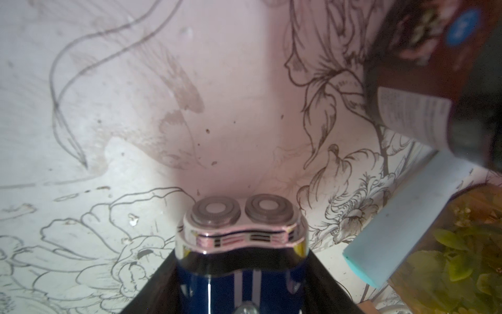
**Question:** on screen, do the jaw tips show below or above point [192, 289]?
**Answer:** above

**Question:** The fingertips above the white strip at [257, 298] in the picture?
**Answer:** yes

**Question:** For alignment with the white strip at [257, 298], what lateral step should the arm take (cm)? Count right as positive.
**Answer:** +0.5

